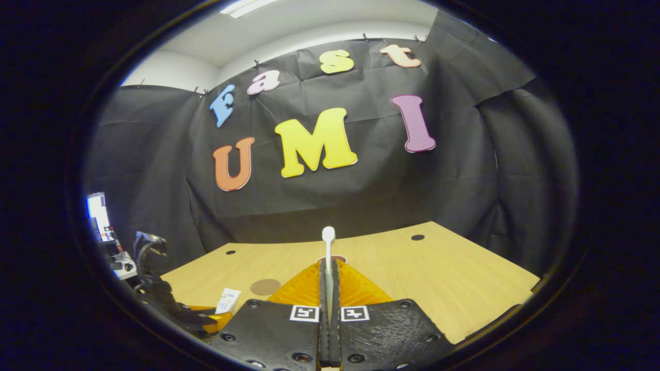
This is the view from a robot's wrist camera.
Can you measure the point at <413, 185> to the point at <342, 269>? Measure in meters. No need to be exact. 0.63 m.
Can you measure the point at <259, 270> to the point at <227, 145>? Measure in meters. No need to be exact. 0.75 m.
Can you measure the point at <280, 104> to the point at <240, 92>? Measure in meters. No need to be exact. 0.39 m.
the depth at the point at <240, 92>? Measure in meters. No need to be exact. 0.76 m.
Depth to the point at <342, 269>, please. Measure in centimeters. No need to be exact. 12 cm.
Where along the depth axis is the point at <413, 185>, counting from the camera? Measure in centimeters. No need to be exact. 64 cm.
